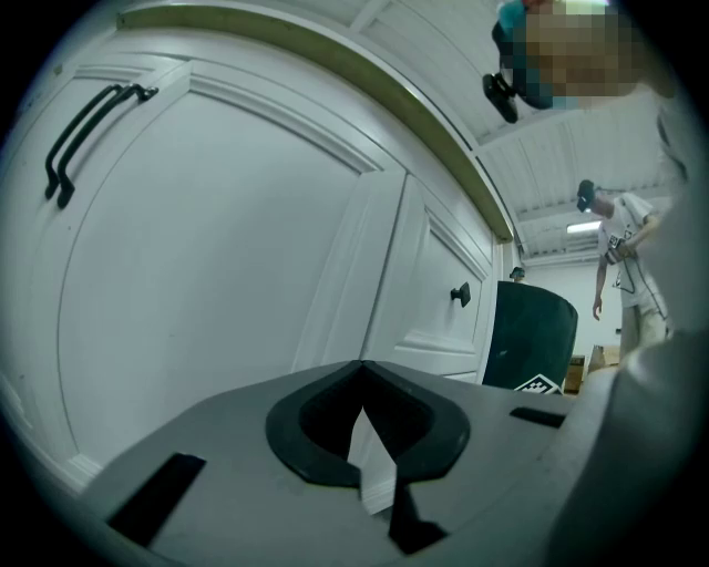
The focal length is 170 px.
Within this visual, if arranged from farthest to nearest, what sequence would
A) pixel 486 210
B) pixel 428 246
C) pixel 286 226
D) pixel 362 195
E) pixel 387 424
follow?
1. pixel 486 210
2. pixel 428 246
3. pixel 362 195
4. pixel 286 226
5. pixel 387 424

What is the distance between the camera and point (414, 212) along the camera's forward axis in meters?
0.171

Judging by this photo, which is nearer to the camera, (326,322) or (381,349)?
(326,322)

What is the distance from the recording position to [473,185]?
24.4cm

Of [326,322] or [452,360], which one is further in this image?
[452,360]

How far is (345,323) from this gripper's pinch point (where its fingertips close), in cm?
3.0

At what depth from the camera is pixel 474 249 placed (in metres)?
0.255

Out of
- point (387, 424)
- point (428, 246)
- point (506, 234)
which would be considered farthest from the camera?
point (506, 234)

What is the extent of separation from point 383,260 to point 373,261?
1.1 centimetres

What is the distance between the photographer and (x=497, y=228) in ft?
1.044

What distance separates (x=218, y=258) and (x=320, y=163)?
108 mm

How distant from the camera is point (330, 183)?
127 mm

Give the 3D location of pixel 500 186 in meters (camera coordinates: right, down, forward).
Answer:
(2.112, -1.403, 1.794)

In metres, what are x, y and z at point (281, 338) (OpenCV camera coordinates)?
(-0.049, 0.037, 0.103)

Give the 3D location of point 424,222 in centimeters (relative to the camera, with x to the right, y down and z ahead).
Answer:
(8.0, -7.0, 18.0)

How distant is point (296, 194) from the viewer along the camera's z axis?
4.40 inches

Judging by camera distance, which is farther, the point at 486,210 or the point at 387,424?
the point at 486,210

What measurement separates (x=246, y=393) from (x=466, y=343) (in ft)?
1.004

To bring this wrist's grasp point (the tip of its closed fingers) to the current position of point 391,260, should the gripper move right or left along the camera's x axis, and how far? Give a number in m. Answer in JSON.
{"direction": "right", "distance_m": 0.025}

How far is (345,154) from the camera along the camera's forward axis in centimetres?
13.2

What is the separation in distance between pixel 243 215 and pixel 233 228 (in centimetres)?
1.1

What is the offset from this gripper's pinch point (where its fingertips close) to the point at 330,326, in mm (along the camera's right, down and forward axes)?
(-26, -21, 8)

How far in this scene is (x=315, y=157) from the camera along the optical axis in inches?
4.71

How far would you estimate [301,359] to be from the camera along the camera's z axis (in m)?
0.107

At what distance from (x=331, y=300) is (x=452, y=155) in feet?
0.950

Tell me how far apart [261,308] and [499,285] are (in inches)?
23.85

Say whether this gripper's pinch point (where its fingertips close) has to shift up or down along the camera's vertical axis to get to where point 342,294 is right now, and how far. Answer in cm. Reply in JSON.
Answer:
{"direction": "up", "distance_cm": 4.4}
